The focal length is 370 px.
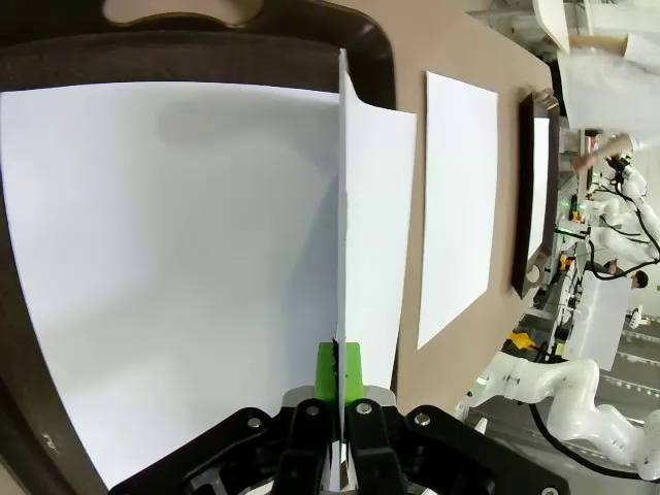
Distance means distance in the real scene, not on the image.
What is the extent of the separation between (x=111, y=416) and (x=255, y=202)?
0.468ft

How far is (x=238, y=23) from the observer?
172 millimetres

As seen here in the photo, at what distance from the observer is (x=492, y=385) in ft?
2.917

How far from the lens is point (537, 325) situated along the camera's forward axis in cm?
241.2

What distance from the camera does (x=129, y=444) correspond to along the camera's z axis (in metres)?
0.166

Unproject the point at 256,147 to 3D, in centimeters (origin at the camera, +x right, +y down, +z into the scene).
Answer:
(-4.0, -5.6, 19.9)

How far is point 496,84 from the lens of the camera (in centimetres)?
45.7

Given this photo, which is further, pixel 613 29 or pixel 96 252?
pixel 613 29

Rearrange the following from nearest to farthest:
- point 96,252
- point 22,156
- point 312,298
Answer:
point 22,156, point 96,252, point 312,298

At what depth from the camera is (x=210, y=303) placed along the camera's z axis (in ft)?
0.639

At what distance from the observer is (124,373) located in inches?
6.34

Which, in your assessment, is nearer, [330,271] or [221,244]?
[221,244]

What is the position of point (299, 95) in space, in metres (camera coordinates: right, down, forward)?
(-0.017, -0.094, 0.213)

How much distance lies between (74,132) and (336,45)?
0.173 metres

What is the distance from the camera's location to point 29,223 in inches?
4.68

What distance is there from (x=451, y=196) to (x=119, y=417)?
371mm

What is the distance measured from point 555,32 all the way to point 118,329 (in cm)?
124.1

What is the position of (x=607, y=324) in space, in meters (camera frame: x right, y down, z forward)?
(1.873, 0.504, 1.953)

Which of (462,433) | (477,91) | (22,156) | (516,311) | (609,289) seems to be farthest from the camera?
(609,289)

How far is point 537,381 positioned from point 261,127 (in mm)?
949

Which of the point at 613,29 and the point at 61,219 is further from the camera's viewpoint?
the point at 613,29

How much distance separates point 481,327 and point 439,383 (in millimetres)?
144

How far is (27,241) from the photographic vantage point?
0.390ft
